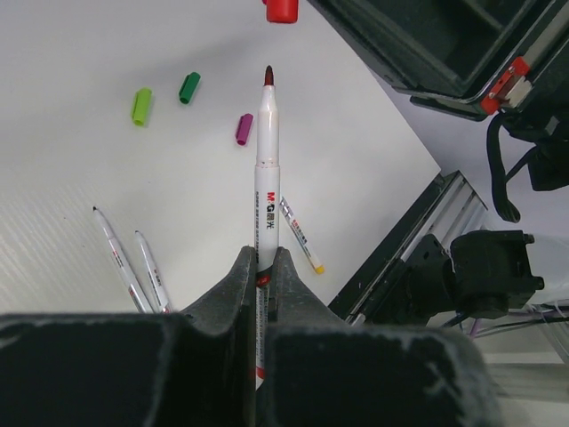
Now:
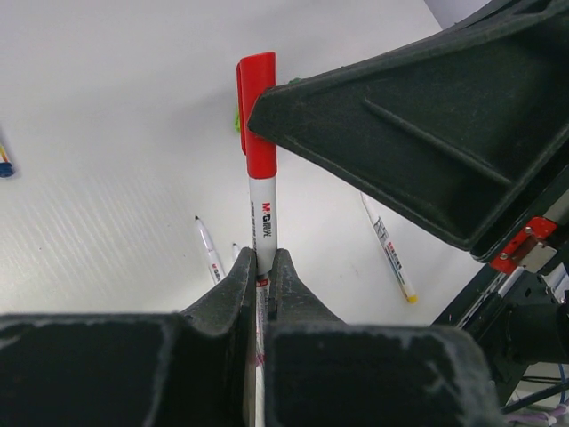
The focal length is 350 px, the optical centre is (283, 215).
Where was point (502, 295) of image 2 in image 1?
[405, 260]
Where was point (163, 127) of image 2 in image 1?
[53, 122]
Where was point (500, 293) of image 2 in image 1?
[403, 258]
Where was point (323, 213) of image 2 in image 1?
[227, 197]
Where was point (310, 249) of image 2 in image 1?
[216, 231]
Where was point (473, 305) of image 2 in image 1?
[380, 272]
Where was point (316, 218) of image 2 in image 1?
[221, 202]
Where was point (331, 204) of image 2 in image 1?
[235, 188]
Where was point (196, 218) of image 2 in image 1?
[94, 209]
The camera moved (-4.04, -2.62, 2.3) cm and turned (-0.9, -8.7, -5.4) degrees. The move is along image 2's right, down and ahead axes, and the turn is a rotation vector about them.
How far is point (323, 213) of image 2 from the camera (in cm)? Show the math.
Match in image 1: (227, 197)
Lens distortion: small
Corrected for the turn = (227, 197) rotated by (0.9, 8.7, 5.4) degrees = (283, 189)
Shift in x = 283 - 323 = -40 px
Pixels from centre = 283 - 283 = 0 px
Depth = (focal length * move right - pixels from centre * move ahead) / shift = (350 * (-4.04) - 0 * 2.3) / (-40) = (-1414 - 0) / (-40) = -1414 / (-40) = 35.4 cm
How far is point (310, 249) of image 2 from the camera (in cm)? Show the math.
Match in image 1: (216, 231)
Lens distortion: small
Corrected for the turn = (216, 231) rotated by (0.9, 8.7, 5.4) degrees = (269, 221)
Shift in x = 269 - 310 = -41 px
Pixels from centre = 269 - 283 = -14 px
Depth = (focal length * move right - pixels from centre * move ahead) / shift = (350 * (-4.04) - (-14) * 2.3) / (-41) = (-1414 - (-32.2)) / (-41) = -1381.8 / (-41) = 33.7 cm
